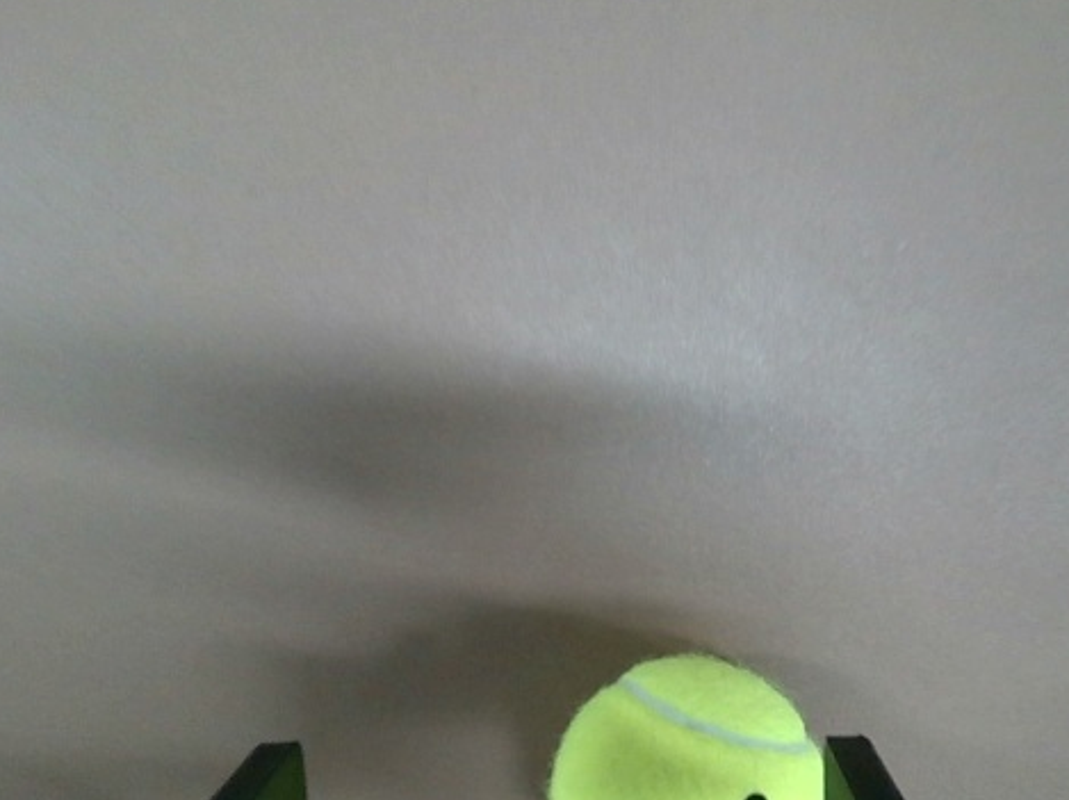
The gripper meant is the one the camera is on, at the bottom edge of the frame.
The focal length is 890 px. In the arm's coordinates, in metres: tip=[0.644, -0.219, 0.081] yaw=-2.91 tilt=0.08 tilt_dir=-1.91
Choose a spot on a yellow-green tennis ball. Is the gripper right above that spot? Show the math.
Yellow-green tennis ball: at (689, 769)
Spot straight below the gripper: (571, 645)
Gap right in the picture ≈ 0.026 m
Gap up in the picture ≈ -0.012 m
Picture right, in the arm's axes = (cos(yaw), sin(yaw)) = (cos(-2.91), sin(-2.91)) = (-0.973, -0.230)
Picture up, in the arm's axes = (-sin(yaw), cos(yaw)) = (0.230, -0.973)
Move = gap right × picture right + gap up × picture up = 0.026 × (-0.973, -0.230) + (-0.012) × (0.230, -0.973) = (-0.028, 0.006) m
Target = tip + move = (0.644, -0.219) + (-0.028, 0.006) = (0.616, -0.213) m
Length of the move = √((-0.028)² + 0.006²) = 0.029 m
Lined up (within 0.02 m)? 0.029 ≥ 0.02, so no
